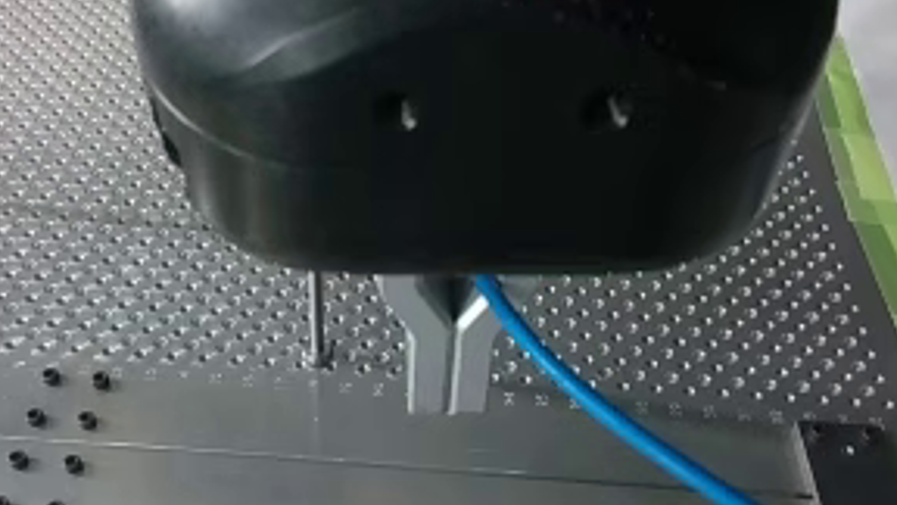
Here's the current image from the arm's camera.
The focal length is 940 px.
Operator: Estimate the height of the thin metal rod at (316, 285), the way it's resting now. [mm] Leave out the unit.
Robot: 59
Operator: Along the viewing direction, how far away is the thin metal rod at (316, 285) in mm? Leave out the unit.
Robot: 550
